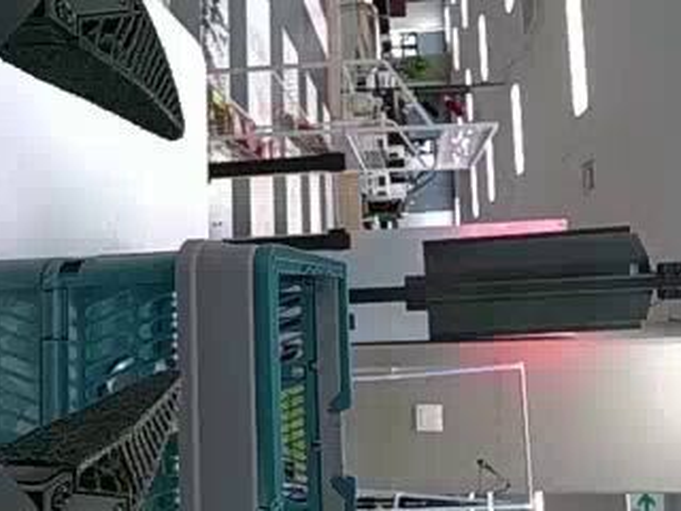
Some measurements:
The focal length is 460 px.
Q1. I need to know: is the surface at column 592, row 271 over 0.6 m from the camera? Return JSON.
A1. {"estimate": true}

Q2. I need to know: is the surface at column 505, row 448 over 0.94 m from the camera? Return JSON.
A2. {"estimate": true}

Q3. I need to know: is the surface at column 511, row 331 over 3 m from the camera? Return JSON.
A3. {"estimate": false}

